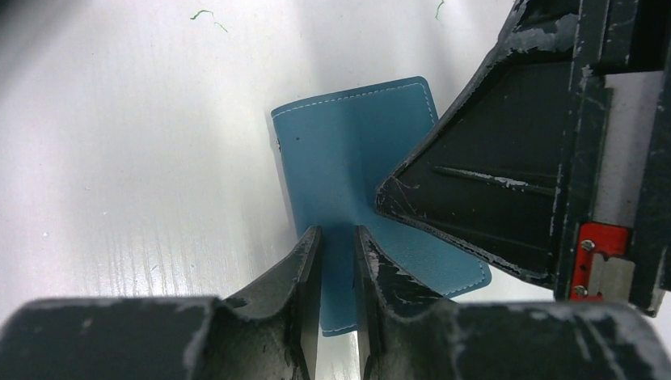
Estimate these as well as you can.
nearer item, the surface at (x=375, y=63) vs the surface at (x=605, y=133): The surface at (x=605, y=133)
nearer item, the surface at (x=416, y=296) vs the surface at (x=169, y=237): The surface at (x=416, y=296)
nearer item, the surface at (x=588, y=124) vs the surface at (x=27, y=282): The surface at (x=588, y=124)
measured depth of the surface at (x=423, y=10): 204 millimeters
